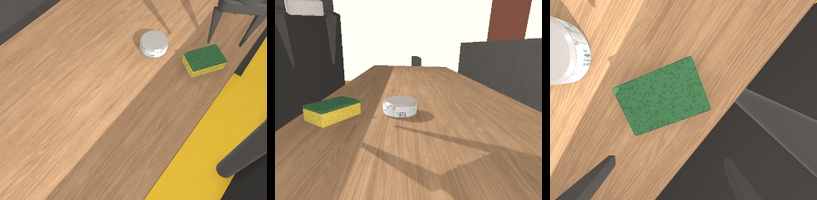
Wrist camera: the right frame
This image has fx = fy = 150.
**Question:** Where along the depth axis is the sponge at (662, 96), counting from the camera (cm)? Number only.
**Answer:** 18.1

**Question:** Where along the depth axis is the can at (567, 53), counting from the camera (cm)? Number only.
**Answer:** 17.9

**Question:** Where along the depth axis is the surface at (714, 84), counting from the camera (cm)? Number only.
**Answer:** 20.8

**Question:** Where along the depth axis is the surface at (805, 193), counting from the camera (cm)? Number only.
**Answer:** 31.3

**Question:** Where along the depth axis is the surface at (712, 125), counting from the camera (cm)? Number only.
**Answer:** 22.3

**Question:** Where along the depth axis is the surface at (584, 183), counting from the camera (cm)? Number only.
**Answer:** 7.6

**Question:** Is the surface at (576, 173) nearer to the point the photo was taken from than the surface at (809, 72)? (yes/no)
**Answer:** yes

